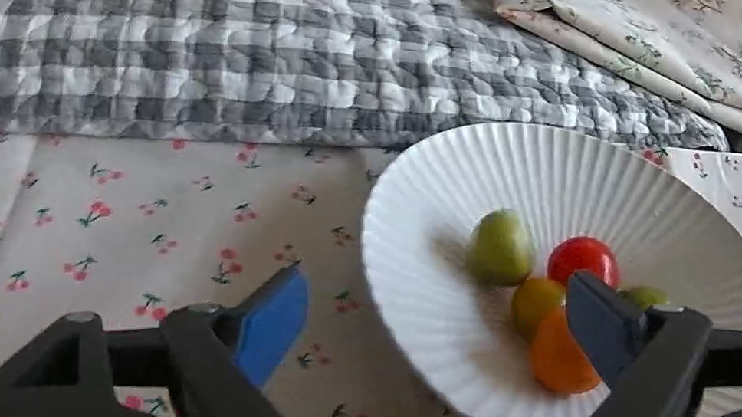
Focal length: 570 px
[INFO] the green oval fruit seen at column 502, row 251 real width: 0.029 metres
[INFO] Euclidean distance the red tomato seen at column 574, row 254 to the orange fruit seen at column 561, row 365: 0.067 metres
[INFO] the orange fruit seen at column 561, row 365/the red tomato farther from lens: The red tomato
